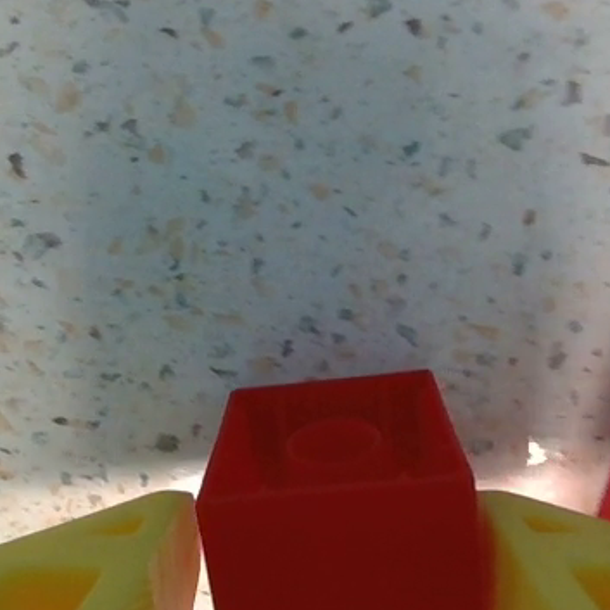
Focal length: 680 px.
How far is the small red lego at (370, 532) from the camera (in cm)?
7.7
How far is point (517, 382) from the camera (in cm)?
10.5
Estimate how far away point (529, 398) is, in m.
0.11
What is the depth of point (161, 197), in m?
0.10
